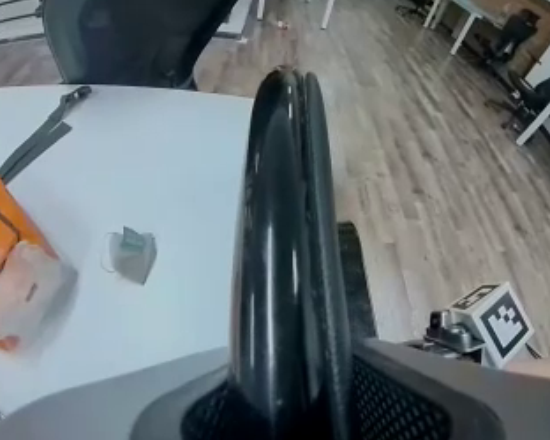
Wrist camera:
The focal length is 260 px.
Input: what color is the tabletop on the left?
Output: The tabletop is white.
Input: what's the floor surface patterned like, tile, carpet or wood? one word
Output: Wood
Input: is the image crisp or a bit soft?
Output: It's a bit soft, with fine details blurred.
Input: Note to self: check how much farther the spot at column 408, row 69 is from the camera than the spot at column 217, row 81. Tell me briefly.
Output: 0.62 metres, approximately.
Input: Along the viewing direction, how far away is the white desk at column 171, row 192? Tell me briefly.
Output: Roughly 0.28 metres from the viewpoint.
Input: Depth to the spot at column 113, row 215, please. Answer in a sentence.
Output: The spot at column 113, row 215 sits about 0.26 metres away.
